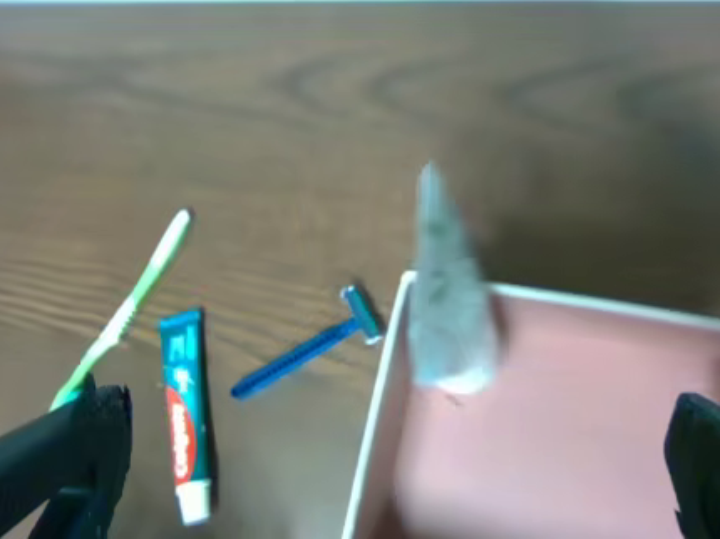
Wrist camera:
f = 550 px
The gap from the gripper tips to the toothpaste is around 357 mm.
The gripper's remaining advance to be level with the toothbrush @ 173,238 is 329 mm.
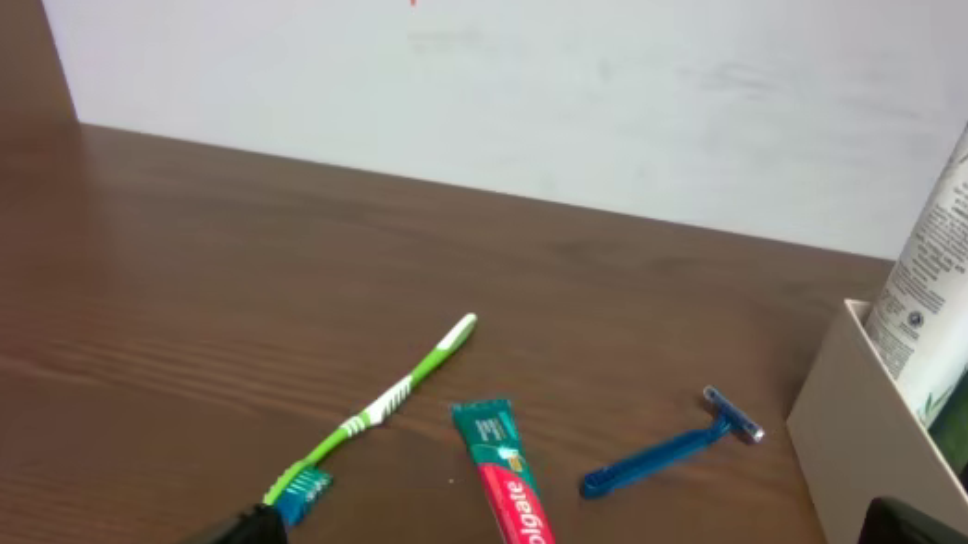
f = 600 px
The gap from the gripper tips to the toothpaste tube @ 484,419 is around 232 mm.
The gripper's remaining advance to be level with the blue razor is 188 mm.
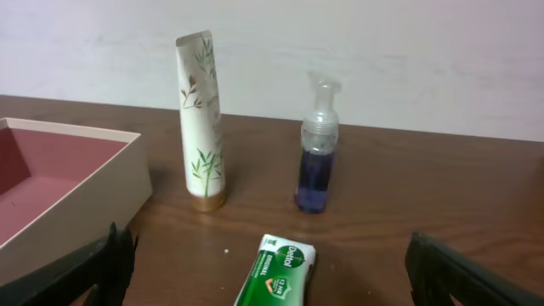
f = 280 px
The gap from the gripper tips to the green packet is around 161 mm.
The gripper's remaining advance to be level with the bottle @ 320,124 is 228 mm.
